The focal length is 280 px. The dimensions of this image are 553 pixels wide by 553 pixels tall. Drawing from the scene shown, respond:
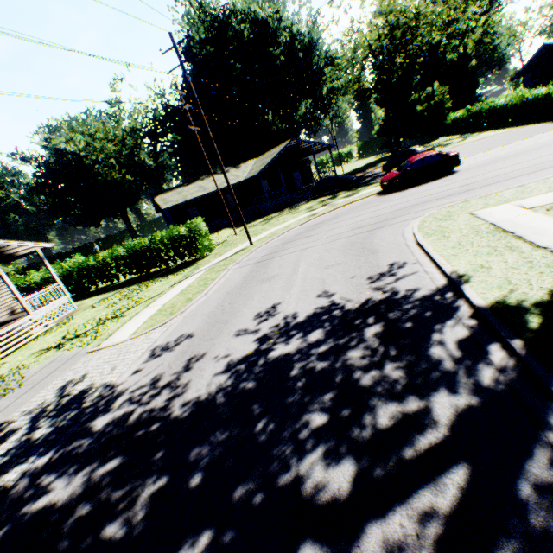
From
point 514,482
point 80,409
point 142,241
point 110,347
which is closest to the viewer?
point 514,482

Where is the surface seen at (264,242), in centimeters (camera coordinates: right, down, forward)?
(-75, -219, 1770)

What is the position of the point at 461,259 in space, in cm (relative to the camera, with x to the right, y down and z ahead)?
(489, -44, 729)

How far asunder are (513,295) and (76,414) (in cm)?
1020

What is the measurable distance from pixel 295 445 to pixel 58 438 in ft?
18.8

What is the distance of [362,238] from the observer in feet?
39.5

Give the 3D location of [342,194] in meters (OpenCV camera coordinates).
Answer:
(6.19, -7.65, 25.89)

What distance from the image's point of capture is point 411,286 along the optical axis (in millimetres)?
7141

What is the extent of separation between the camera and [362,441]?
3.86m

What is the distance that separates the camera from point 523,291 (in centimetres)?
538

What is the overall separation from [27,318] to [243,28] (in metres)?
44.7

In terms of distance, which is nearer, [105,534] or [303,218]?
[105,534]

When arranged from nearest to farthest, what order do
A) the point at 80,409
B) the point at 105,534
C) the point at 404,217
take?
the point at 105,534 < the point at 80,409 < the point at 404,217

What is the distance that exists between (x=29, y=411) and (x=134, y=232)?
68.0m

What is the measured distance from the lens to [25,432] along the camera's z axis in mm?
6848

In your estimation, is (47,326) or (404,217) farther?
(47,326)

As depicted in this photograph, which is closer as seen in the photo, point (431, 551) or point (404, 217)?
point (431, 551)

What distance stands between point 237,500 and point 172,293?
11572 mm

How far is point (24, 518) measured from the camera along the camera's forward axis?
457 centimetres

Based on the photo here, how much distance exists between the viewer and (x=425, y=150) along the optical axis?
25234mm

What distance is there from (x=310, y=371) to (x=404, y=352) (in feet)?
5.93

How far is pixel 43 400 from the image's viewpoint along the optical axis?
818 centimetres

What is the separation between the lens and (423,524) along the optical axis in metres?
2.85
